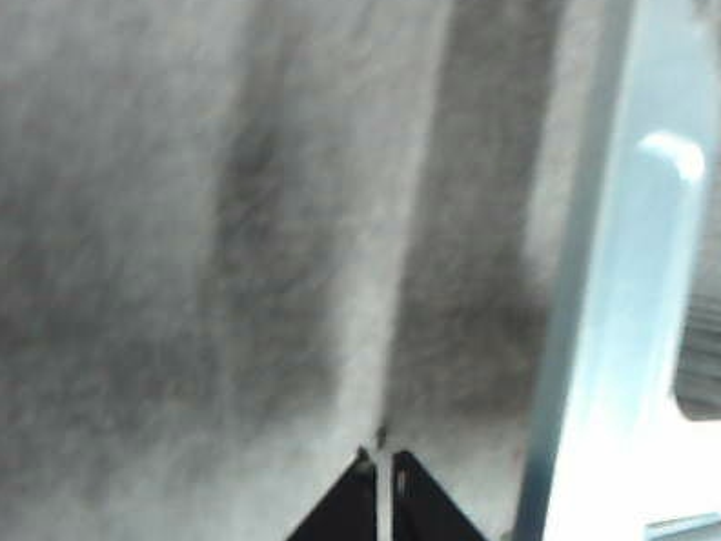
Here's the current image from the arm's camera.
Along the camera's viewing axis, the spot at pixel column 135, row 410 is 12.3 centimeters out.
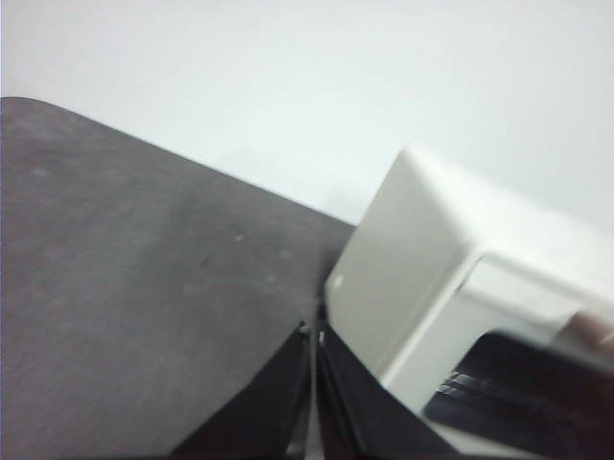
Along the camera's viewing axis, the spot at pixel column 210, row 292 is 43.4 centimeters out.
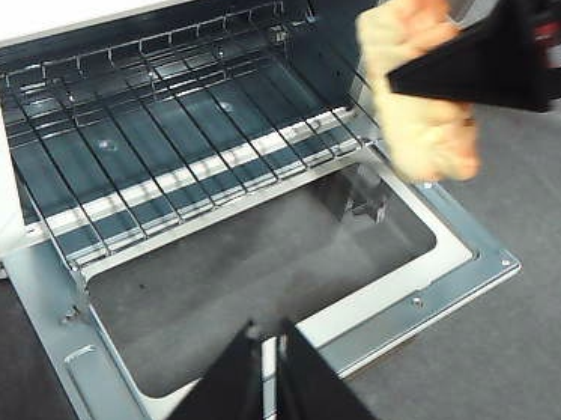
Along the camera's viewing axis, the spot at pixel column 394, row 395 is 43.3 centimeters out.
